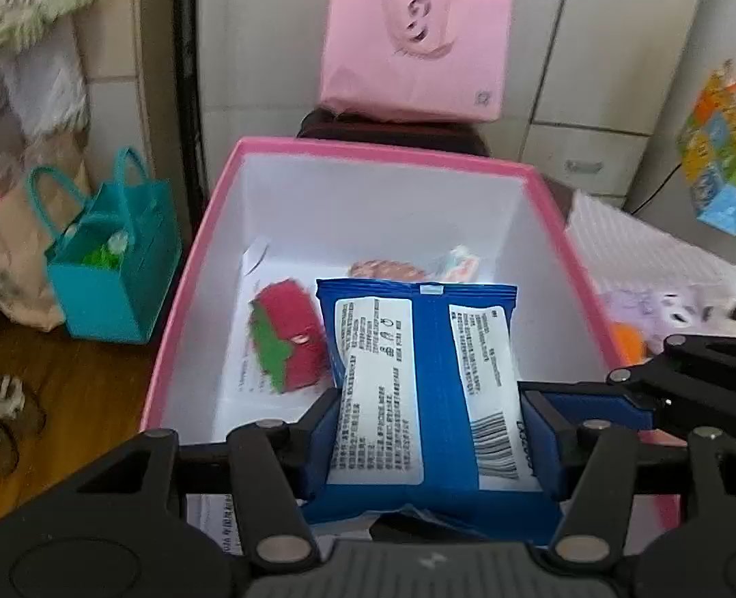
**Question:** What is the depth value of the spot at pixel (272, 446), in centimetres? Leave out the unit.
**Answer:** 10

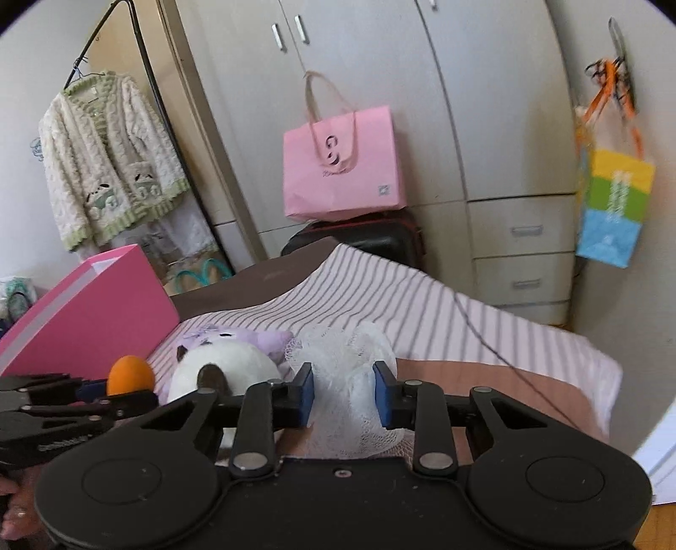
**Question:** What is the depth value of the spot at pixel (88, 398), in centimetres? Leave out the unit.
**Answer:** 19

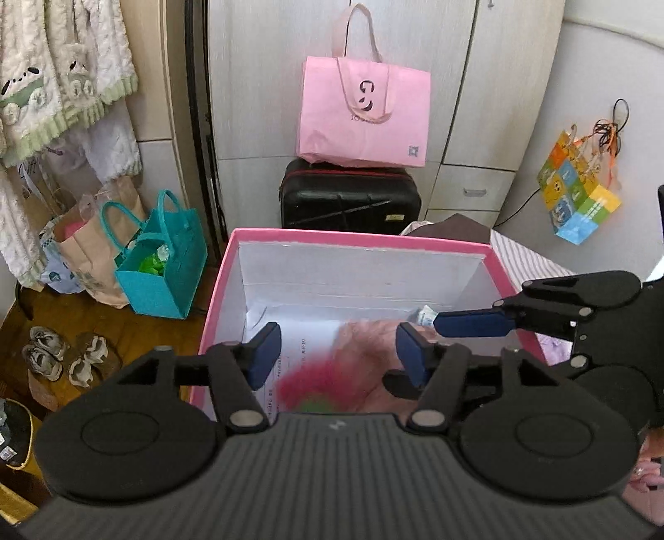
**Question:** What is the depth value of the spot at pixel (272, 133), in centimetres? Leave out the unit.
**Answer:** 80

